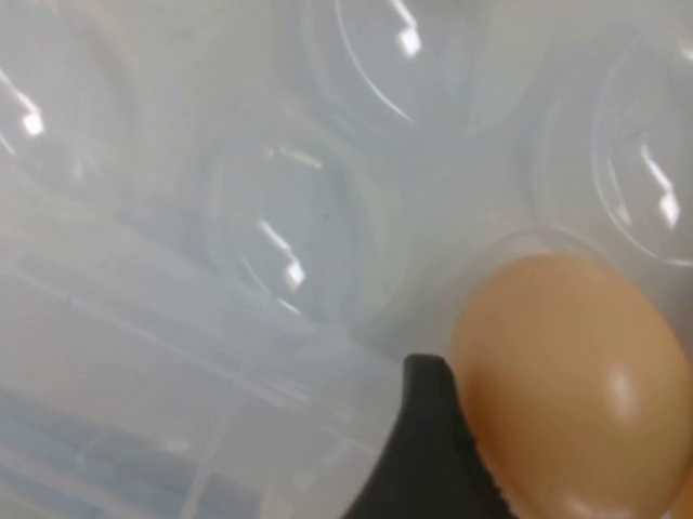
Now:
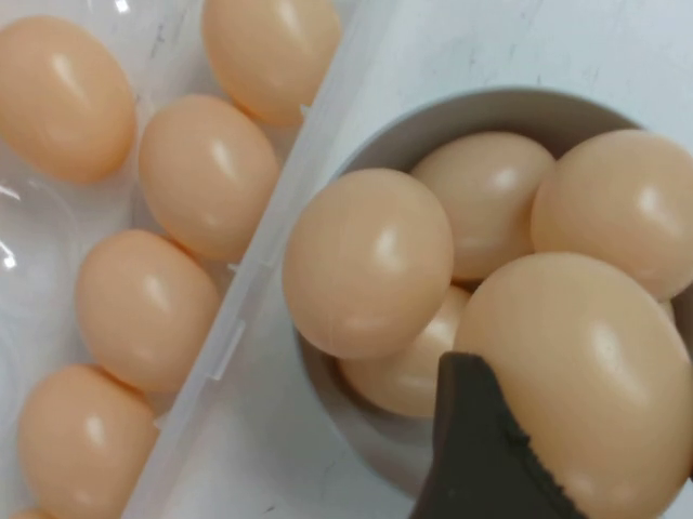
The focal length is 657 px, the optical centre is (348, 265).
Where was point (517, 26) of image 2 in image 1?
out of view
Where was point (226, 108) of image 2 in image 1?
out of view
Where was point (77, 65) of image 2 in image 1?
out of view
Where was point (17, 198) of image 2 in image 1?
out of view
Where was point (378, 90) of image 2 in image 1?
out of view
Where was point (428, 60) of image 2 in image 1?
out of view
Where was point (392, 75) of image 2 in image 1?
out of view
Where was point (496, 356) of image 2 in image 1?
moved
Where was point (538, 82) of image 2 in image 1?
out of view
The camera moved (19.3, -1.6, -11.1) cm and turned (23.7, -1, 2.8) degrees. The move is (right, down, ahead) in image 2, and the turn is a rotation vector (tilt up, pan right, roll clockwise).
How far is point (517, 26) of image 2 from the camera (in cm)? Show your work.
Same point in image 1: out of view, so can't triangulate
Depth ≈ 23.8 cm
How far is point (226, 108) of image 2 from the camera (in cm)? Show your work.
Same point in image 1: out of view, so can't triangulate
Depth ≈ 21.8 cm
